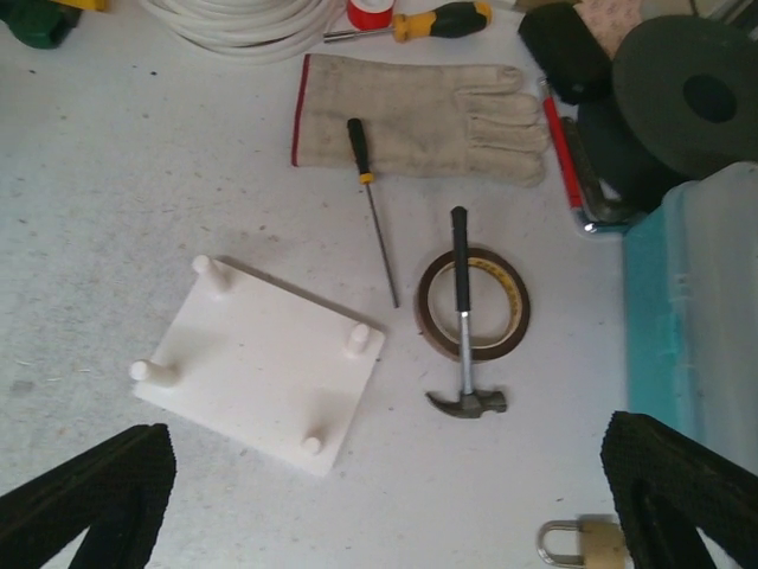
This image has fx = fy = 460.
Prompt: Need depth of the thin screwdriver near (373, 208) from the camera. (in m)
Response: About 0.410 m.

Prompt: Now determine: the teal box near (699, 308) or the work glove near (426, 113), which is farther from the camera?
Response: My answer is the work glove.

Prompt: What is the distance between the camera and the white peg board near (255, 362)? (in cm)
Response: 36.0 cm, roughly.

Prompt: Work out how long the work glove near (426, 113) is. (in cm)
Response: I'd say 24.5 cm.

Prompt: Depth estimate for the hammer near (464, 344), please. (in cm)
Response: 36.5 cm or so.

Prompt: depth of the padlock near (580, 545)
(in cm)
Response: Depth: 35.4 cm.

